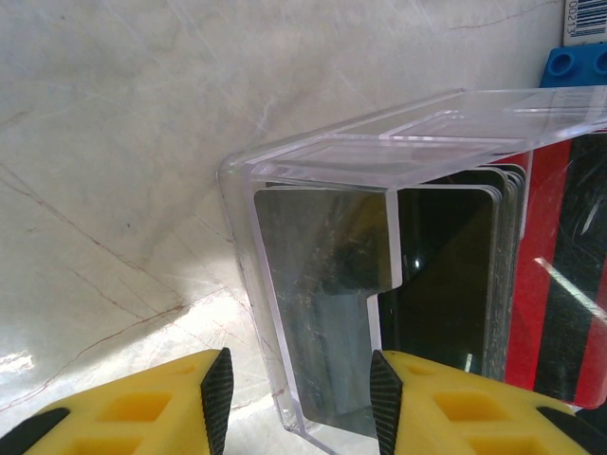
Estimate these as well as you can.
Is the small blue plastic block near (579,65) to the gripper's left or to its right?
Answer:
right
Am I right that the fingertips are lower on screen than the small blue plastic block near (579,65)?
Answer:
yes
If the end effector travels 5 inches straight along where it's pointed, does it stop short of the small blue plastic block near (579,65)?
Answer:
no
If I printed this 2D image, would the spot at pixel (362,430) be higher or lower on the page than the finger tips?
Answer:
lower
